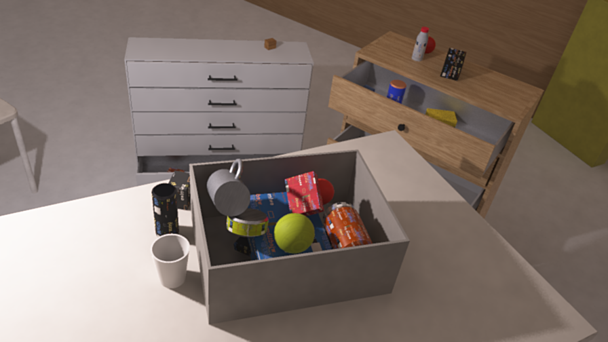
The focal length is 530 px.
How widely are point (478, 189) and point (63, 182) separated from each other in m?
1.969

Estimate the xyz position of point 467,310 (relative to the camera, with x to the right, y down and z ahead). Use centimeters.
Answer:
(35.7, 30.4, 114.5)

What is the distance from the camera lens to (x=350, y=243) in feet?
3.488

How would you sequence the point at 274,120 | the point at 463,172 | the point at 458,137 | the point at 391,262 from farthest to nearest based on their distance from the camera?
the point at 274,120, the point at 463,172, the point at 458,137, the point at 391,262

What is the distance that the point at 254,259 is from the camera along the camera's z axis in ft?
3.653

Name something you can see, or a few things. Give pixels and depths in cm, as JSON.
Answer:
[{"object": "mug", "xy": [229, 191], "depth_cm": 104.5}, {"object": "can", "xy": [248, 223], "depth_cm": 104.9}, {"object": "jar", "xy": [345, 226], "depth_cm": 109.3}]

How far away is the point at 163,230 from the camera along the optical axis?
46.39 inches

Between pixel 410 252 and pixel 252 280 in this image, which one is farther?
pixel 410 252

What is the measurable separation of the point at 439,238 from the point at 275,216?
1.407 feet

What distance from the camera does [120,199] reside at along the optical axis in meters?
1.287

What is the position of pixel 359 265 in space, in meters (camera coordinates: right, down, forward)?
(0.111, 0.190, 1.057)

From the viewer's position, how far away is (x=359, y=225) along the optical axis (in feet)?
3.611

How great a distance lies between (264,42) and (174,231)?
1.480 m

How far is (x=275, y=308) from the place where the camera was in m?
1.074

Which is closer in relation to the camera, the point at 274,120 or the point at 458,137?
the point at 458,137

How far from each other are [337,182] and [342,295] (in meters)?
0.309

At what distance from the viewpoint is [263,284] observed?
101.2 centimetres

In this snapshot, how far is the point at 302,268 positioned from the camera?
1012 millimetres
